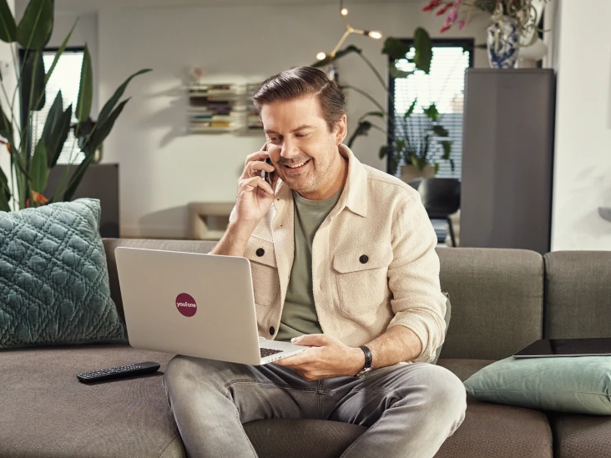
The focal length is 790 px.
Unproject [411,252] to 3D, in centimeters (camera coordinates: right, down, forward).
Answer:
(25, 5, 182)

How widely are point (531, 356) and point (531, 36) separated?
2.92 metres

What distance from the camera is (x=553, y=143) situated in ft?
12.7

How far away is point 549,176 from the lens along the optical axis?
388cm

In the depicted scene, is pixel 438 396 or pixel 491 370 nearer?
pixel 438 396

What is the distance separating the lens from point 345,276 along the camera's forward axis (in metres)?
1.83

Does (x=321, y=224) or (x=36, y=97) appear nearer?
(x=321, y=224)

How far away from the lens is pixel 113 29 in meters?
8.37

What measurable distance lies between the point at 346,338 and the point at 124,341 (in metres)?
0.79

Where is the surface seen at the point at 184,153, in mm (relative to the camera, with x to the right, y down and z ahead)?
(-1281, -807, 8418)

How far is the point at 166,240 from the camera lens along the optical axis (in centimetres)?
258

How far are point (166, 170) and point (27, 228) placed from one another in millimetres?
6257

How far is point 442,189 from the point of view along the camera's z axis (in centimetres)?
569

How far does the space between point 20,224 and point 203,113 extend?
615 centimetres

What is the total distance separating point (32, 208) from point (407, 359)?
1.26 m

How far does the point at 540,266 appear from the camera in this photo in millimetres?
2238

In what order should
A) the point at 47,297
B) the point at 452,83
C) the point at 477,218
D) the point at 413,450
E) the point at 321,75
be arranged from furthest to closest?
1. the point at 452,83
2. the point at 477,218
3. the point at 47,297
4. the point at 321,75
5. the point at 413,450

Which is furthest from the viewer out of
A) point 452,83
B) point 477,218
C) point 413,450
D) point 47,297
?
point 452,83

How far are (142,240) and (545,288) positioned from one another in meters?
1.29

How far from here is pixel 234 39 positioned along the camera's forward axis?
821cm

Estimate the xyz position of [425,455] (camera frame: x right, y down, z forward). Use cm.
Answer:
(23, 43, 151)

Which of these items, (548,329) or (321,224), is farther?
(548,329)

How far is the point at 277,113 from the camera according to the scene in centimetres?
182
